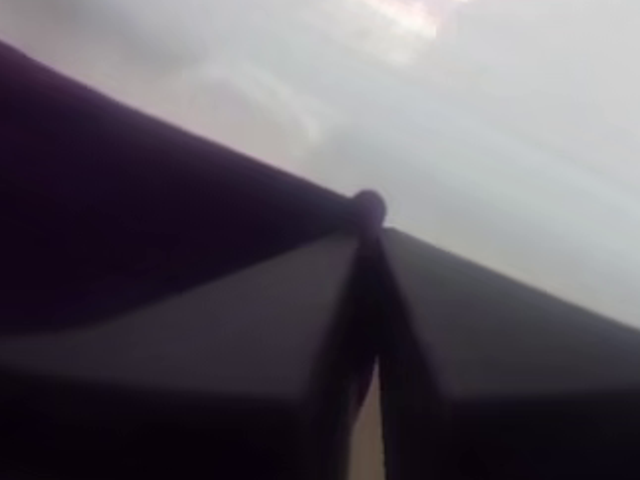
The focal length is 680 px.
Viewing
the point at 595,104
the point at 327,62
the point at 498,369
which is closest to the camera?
the point at 498,369

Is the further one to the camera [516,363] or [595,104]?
[595,104]

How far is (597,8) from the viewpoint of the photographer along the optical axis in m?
0.558

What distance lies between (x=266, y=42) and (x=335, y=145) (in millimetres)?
138

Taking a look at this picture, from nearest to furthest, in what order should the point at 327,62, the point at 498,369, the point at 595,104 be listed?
the point at 498,369
the point at 595,104
the point at 327,62

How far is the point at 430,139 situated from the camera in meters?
0.696

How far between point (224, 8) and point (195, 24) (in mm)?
49

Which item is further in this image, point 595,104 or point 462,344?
point 595,104

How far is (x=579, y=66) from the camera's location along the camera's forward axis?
592 millimetres

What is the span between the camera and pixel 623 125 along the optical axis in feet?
1.967

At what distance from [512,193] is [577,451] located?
0.670 meters

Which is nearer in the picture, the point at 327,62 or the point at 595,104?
the point at 595,104

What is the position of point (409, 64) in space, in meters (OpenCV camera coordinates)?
(0.090, -0.177, 0.669)

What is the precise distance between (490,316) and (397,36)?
2.101ft

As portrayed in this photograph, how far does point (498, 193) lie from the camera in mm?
690

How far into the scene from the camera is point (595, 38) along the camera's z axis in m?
0.573

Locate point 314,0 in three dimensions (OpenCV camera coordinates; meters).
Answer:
(-0.008, -0.249, 0.683)

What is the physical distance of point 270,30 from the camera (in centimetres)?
72.3

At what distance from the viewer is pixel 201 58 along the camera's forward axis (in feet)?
2.563

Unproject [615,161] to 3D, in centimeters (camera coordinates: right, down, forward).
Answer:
(28.7, -6.7, 61.9)

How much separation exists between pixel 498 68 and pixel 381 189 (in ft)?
0.632

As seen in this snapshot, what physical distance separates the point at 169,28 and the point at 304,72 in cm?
19.0

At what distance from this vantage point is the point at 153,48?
0.809m
